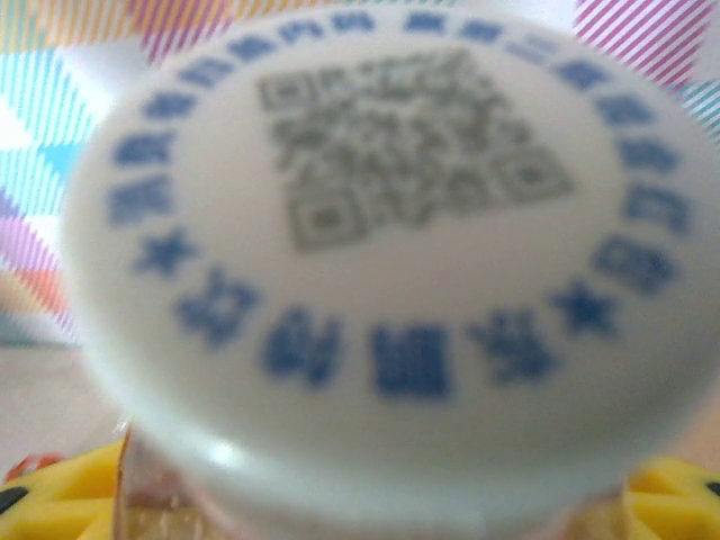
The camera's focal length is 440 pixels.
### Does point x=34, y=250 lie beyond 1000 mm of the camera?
No.

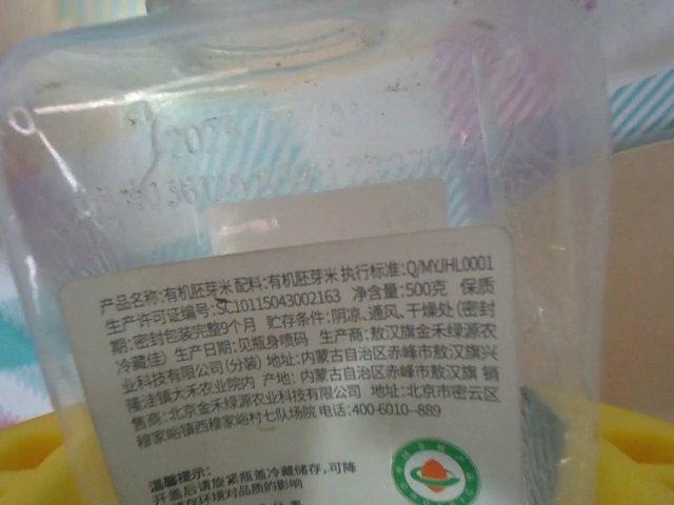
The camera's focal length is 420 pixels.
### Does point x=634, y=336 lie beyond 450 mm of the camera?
No.

